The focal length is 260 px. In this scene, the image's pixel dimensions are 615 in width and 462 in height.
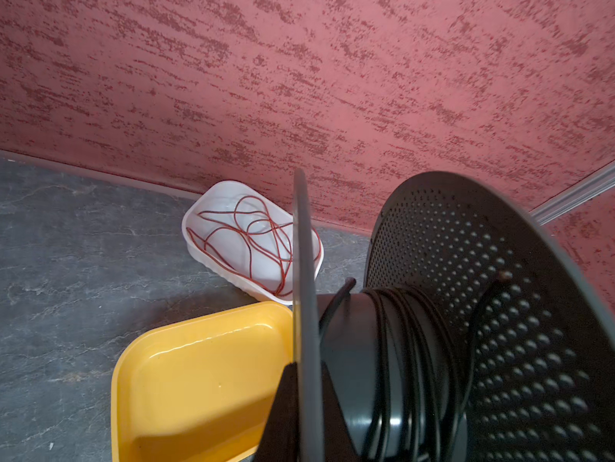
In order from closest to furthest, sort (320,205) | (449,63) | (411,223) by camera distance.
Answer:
(411,223) < (449,63) < (320,205)

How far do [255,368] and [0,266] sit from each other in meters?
0.382

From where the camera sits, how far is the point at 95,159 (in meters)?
0.475

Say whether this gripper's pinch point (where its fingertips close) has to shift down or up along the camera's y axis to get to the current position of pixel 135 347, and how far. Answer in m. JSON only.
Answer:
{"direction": "down", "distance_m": 0.084}

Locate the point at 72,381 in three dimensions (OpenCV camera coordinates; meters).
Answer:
(-0.299, 0.178, 0.325)

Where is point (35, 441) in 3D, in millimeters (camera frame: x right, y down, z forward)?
(-307, 222, 290)

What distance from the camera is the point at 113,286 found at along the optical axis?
395mm

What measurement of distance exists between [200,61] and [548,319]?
1.392 feet

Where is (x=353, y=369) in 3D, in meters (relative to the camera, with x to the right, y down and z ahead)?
(0.018, 0.051, 0.103)

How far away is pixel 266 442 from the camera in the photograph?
0.203ft

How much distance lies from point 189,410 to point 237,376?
0.239ft

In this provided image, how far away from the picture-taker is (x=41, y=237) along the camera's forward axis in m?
0.389

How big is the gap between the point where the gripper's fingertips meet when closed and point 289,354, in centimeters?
37.0

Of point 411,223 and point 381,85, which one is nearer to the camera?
point 411,223

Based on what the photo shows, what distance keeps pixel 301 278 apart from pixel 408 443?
7.6 centimetres

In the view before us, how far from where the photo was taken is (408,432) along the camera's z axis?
9.8 cm

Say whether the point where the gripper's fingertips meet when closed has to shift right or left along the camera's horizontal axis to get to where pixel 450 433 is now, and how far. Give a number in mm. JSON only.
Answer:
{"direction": "right", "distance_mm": 55}

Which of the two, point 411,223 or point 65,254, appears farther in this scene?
point 65,254

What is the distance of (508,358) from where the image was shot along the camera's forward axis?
8.3 cm

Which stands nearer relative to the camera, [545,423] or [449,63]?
[545,423]

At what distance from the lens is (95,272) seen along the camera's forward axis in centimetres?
39.4

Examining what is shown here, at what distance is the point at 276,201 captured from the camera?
1.948 feet

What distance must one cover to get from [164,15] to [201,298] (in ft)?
1.221

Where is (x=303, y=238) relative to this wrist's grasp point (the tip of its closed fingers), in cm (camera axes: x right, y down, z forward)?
(0.1, -4.8, -1.0)

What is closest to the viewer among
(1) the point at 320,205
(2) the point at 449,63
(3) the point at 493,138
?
(2) the point at 449,63

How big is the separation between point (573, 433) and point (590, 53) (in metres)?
0.541

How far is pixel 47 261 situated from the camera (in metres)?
0.377
